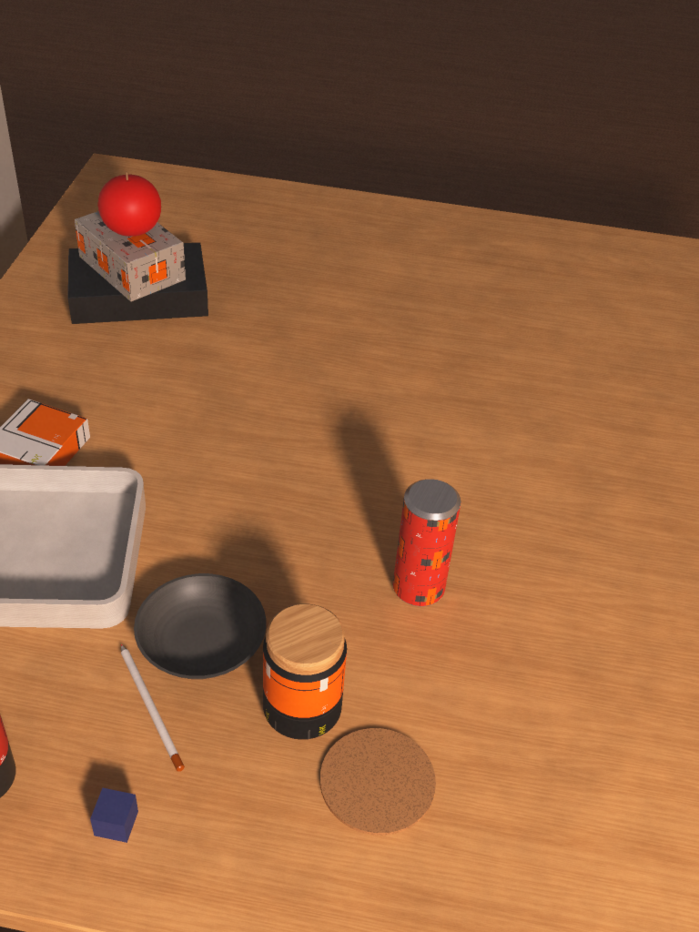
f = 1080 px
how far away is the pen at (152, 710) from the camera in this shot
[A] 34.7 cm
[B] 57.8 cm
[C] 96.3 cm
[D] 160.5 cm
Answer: C
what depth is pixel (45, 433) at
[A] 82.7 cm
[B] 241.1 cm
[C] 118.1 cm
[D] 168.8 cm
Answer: C
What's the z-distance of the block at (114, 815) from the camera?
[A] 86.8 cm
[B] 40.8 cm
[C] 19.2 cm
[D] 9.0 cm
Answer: A
